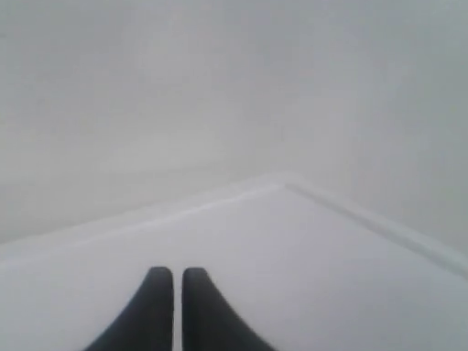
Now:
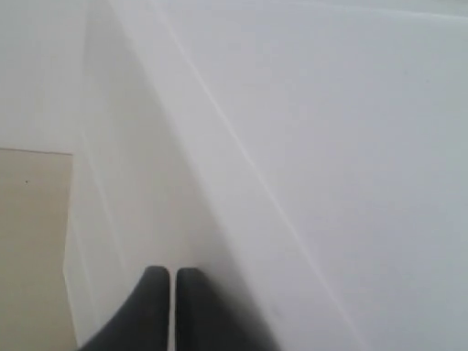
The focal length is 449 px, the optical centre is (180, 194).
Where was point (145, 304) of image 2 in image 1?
on the gripper
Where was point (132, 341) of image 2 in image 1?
on the gripper
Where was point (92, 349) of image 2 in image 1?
on the gripper
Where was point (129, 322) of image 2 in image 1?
on the gripper
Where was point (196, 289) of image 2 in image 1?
on the gripper
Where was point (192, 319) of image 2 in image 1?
on the gripper
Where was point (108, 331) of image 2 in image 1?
on the gripper
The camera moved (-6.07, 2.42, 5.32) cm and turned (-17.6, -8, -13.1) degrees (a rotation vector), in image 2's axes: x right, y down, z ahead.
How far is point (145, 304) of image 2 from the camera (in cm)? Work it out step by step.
Same point in image 1: it moves with the camera, so can't triangulate
Estimated depth ≈ 9.2 cm
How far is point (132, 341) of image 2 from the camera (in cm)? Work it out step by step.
Same point in image 1: it moves with the camera, so can't triangulate
Estimated depth ≈ 7.8 cm
